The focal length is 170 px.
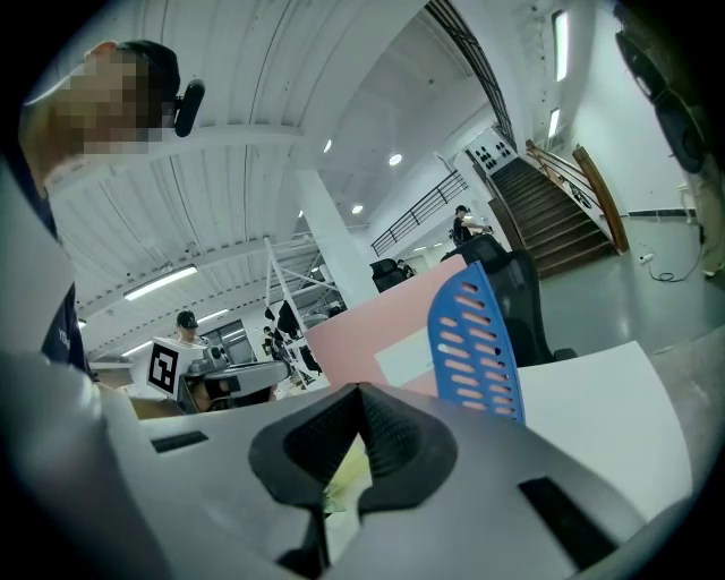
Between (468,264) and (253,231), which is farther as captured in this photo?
(253,231)

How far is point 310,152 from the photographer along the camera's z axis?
4.461ft

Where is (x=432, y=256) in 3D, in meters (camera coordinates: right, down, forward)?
(2.963, -1.530, 6.957)

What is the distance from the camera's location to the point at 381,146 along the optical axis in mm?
4133

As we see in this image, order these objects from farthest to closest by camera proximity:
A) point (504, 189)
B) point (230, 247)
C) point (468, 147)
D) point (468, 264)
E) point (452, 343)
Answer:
point (468, 147) > point (504, 189) > point (230, 247) > point (468, 264) > point (452, 343)

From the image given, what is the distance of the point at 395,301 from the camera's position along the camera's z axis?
0.680 ft

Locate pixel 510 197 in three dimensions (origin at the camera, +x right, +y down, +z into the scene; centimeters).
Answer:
(349.0, -224.5, 299.3)

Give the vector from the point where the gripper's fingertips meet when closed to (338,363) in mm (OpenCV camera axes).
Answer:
(-25, 38, 102)

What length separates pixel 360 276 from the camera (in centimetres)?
148.6

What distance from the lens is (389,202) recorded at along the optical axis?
21.735 feet

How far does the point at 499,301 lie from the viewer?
0.643 m

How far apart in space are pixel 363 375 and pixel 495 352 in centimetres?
18.6

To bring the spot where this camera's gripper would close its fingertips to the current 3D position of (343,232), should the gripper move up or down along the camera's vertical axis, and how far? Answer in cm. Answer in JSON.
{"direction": "up", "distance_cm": 60.7}

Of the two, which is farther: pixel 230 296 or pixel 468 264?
pixel 230 296

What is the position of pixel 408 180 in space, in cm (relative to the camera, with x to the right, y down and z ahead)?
(178.0, -440.2, 591.8)

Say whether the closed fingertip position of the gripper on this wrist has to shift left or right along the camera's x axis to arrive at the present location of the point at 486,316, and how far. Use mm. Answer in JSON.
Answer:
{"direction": "right", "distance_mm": 170}

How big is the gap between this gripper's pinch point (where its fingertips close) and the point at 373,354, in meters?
0.104

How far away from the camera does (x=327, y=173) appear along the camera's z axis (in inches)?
172.04

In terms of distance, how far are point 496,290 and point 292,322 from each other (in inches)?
62.16

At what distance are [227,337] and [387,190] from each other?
305.74 inches

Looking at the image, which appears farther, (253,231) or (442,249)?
(442,249)

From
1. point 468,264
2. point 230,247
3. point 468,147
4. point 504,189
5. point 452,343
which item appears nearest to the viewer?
point 452,343

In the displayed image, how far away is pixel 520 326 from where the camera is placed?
0.576 m

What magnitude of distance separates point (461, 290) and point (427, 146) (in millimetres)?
7176

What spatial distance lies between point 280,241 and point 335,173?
332.6cm

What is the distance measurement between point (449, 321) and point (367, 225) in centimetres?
798.8

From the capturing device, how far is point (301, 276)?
1456 millimetres
